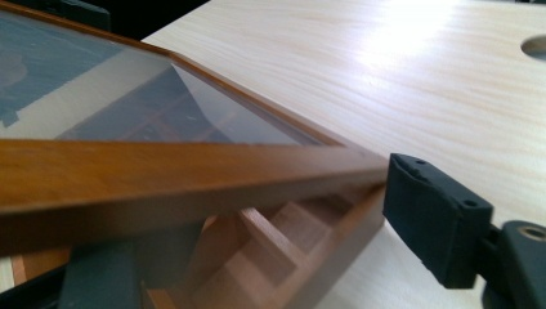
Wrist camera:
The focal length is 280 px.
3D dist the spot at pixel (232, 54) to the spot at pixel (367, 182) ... 31 centimeters
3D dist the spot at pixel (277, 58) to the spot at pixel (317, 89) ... 9 centimeters
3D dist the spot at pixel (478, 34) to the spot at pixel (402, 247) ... 27 centimeters
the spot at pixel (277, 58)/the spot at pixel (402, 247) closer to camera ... the spot at pixel (402, 247)
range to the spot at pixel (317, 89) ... 31 centimeters
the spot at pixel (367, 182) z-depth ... 16 centimeters
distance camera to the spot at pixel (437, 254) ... 7 centimeters
